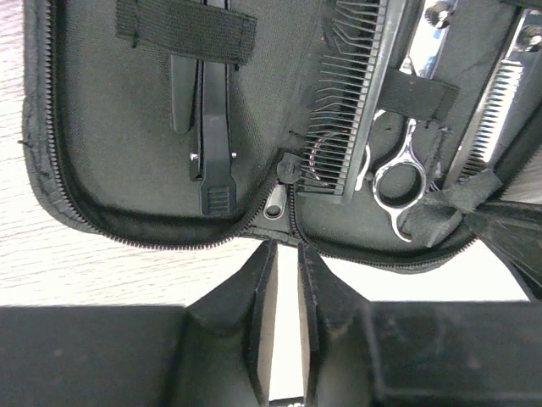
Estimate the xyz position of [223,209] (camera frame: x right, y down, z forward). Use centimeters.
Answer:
(-1.9, 0.2, 14.8)

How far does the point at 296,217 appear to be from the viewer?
0.570 ft

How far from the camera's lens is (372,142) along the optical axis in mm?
156

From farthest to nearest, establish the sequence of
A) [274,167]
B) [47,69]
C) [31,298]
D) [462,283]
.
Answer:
[31,298], [462,283], [274,167], [47,69]

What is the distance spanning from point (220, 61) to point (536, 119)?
129 millimetres

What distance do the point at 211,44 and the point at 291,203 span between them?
0.075 metres

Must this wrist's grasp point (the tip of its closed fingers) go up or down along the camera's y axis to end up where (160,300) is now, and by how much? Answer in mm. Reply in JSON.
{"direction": "down", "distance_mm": 37}

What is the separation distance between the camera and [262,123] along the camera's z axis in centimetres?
15.5

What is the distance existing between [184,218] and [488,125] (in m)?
0.136

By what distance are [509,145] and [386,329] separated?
15.4 cm

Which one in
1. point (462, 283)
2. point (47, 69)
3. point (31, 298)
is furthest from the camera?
point (31, 298)

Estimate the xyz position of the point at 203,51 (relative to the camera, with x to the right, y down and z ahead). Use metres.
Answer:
(-0.024, -0.054, 0.132)

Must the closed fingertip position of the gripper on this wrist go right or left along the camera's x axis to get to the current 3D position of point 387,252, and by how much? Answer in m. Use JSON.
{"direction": "right", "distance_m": 0.053}

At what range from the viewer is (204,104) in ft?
0.449

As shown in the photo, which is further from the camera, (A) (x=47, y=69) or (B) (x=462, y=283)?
(B) (x=462, y=283)

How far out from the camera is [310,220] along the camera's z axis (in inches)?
6.91

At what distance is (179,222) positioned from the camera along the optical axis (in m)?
0.163

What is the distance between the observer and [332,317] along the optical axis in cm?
7.0

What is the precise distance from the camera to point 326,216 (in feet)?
0.571

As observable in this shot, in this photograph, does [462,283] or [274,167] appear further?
[462,283]

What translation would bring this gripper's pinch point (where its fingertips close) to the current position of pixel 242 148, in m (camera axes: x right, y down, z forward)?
(-0.017, -0.042, 0.006)

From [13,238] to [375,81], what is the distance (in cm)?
19.7

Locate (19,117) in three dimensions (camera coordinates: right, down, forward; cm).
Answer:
(-11.0, -3.8, 16.6)

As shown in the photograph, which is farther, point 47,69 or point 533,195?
point 533,195

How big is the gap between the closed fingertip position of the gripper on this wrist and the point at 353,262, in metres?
0.048

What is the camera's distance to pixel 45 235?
197mm

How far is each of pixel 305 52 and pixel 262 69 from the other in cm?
1.8
